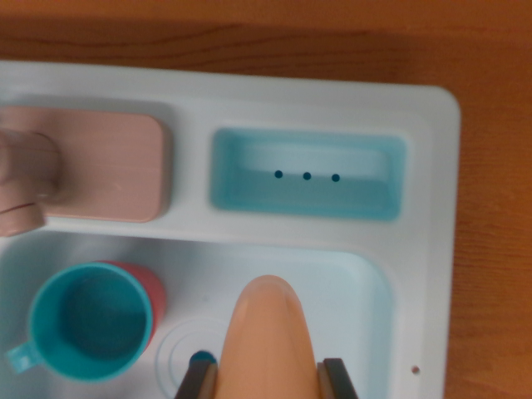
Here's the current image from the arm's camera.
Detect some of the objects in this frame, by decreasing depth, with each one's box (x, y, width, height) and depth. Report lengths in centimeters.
- teal and red cup: [7, 261, 159, 121]; 29.4 cm
- toy sink: [0, 62, 460, 337]; 28.4 cm

